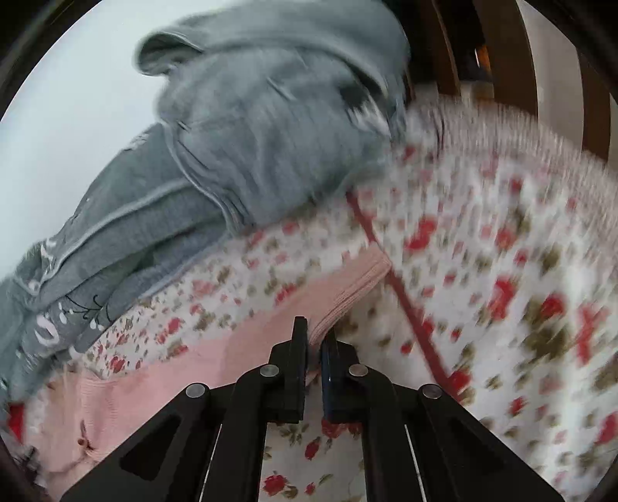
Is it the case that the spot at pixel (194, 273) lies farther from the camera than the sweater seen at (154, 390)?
Yes
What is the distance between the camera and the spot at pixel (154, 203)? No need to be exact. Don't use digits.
Twenty-three centimetres
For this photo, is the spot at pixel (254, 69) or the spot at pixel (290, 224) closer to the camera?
The spot at pixel (254, 69)
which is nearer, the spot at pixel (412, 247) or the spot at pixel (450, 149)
The spot at pixel (412, 247)
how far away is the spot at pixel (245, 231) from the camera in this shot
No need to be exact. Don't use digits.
Twenty-eight centimetres
